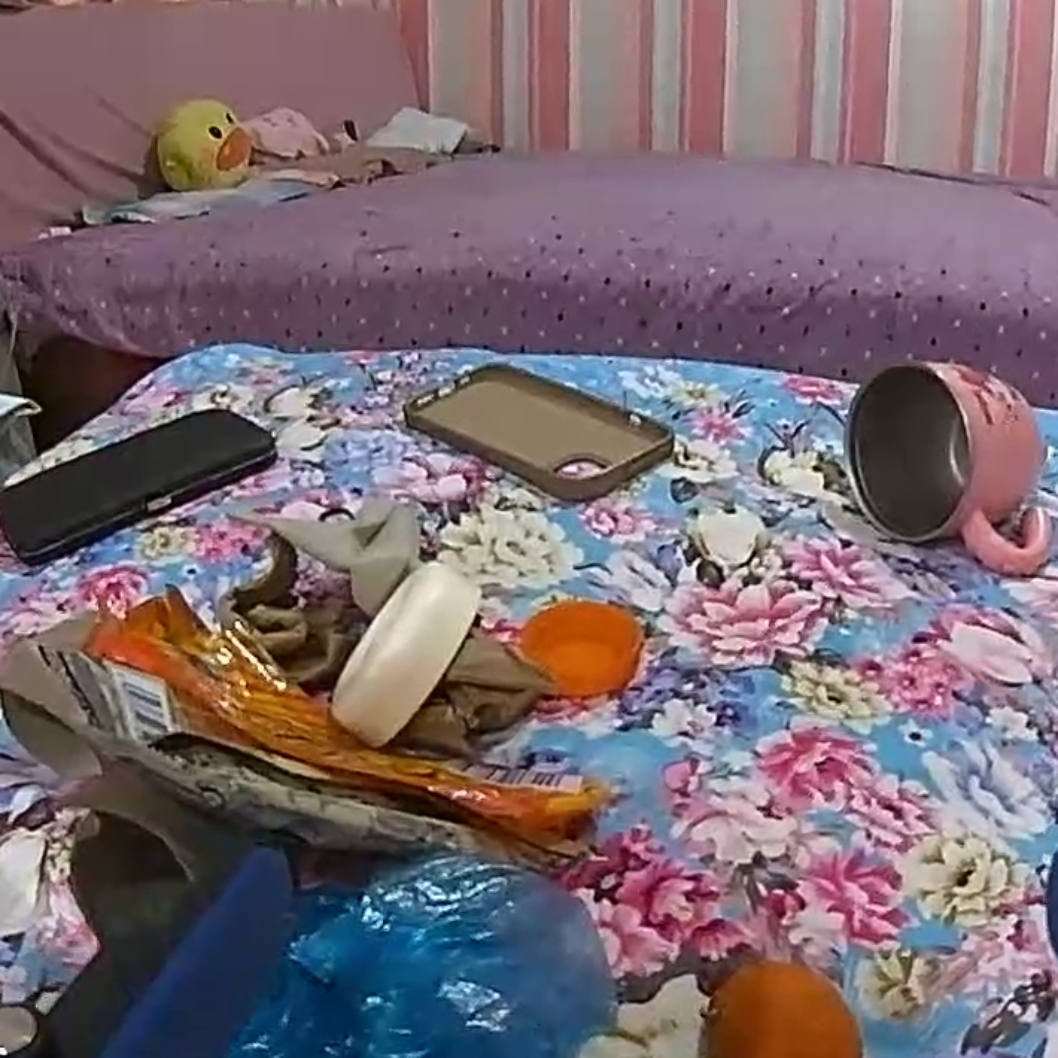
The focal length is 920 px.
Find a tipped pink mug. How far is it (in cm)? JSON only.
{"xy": [946, 456], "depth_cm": 38.0}
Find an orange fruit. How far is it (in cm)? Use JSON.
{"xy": [783, 1045], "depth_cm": 16.8}
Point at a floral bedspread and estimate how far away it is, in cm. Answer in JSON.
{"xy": [961, 754], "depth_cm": 27.2}
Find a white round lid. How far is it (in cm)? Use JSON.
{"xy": [403, 657], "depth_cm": 24.9}
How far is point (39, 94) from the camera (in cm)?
133.8
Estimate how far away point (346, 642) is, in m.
0.288
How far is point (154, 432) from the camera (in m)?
0.451
